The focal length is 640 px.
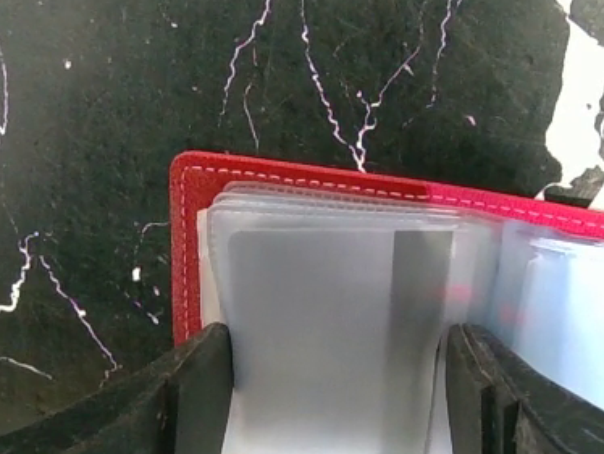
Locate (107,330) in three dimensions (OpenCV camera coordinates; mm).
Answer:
(-53, 28, 179)

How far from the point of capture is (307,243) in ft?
0.461

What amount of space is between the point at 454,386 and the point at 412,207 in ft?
0.132

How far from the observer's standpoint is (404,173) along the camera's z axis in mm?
139

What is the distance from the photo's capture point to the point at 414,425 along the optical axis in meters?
0.155

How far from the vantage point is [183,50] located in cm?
14.4

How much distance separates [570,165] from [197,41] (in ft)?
0.274

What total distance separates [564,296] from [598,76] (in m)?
0.046

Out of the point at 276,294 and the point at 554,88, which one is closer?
the point at 554,88

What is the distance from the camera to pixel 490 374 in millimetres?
105

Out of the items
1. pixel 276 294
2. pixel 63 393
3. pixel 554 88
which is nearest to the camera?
pixel 554 88

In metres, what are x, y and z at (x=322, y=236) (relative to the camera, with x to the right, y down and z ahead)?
(0.005, 0.002, 0.139)

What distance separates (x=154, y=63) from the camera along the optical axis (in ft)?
0.481

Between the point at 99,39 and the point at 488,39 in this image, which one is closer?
the point at 488,39

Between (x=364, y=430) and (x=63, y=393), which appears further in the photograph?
(x=63, y=393)

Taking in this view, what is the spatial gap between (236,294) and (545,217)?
7.1 cm

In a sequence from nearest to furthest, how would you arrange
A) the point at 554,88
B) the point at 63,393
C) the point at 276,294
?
the point at 554,88 → the point at 276,294 → the point at 63,393

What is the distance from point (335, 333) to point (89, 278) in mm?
69

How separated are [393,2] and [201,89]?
0.046m

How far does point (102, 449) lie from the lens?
7.7 centimetres

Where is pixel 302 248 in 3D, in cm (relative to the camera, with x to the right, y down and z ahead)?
(0.0, 0.5, 14.1)

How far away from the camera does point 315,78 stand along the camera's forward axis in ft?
0.451

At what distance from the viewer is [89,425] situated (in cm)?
8.7
